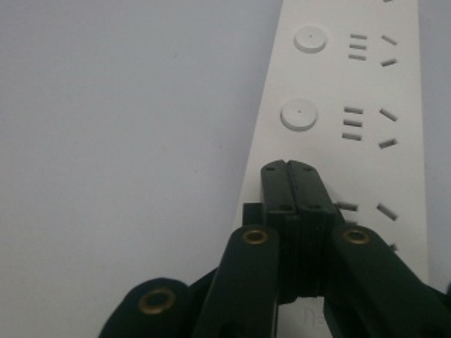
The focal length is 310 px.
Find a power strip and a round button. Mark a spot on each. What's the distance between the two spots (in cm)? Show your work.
Power strip: at (340, 120), depth ≈ 12.5 cm
Round button: at (299, 110), depth ≈ 12.6 cm
Offset across the image ≈ 1.7 cm
Depth offset = 12.6 - 12.5 = 0.1 cm
Straight-line distance = √(offset across the image² + depth offset²) = √(1.7² + 0.1²) = 1.7 cm
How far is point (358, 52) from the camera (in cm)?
14.0
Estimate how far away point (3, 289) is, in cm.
12.8
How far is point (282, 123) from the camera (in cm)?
12.6
